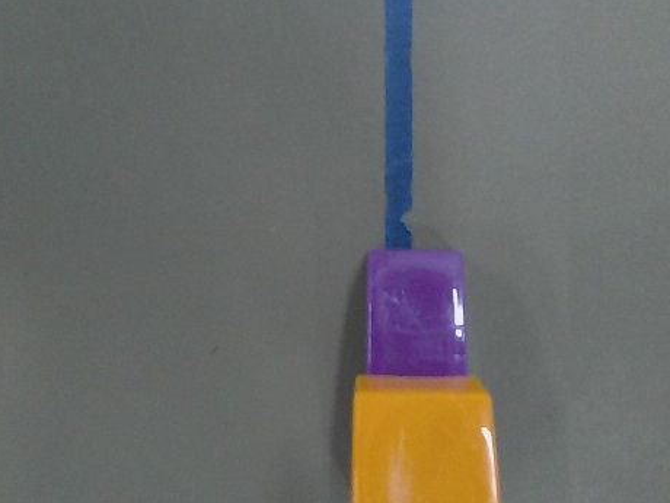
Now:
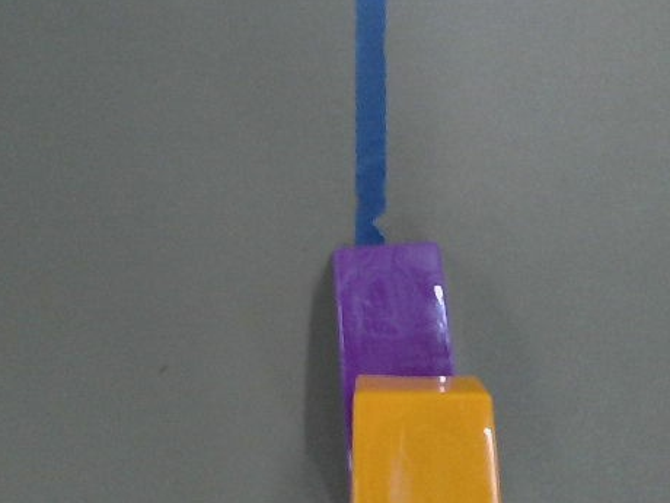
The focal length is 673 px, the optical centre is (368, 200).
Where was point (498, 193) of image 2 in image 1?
[515, 192]
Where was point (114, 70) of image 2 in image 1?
[170, 84]
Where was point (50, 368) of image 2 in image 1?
[114, 348]
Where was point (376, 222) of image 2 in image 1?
[403, 218]
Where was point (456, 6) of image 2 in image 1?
[476, 23]
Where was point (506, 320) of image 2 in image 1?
[522, 307]
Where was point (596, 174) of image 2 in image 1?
[606, 174]
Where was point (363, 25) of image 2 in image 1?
[392, 41]
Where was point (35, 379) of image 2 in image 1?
[101, 358]
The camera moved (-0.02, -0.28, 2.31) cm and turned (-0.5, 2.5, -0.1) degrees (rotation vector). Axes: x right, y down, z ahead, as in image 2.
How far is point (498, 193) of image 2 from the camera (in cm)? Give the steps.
Same point in image 1: (515, 192)
Lens distortion: small
With the camera's turn undone = (515, 192) rotated by (0.5, -2.5, 0.1) degrees = (485, 186)
Disparity in x = 485 - 498 = -13 px
Pixels from centre = 485 - 368 = 117 px
Depth = (focal length * move right - pixels from centre * move ahead) / disparity = (673 * (-0.02) - 117 * 2.31) / (-13) = (-13.46 - 270.27) / (-13) = -283.73 / (-13) = 21.8 cm
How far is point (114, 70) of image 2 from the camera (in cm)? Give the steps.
Same point in image 1: (170, 84)
Lens distortion: small
With the camera's turn undone = (170, 84) rotated by (0.5, -2.5, 0.1) degrees = (138, 76)
Disparity in x = 138 - 114 = 24 px
Pixels from centre = 138 - 368 = -230 px
Depth = (focal length * move right - pixels from centre * move ahead) / disparity = (673 * (-0.02) - (-230) * 2.31) / 24 = (-13.46 - (-531.3)) / 24 = 517.84 / 24 = 21.6 cm
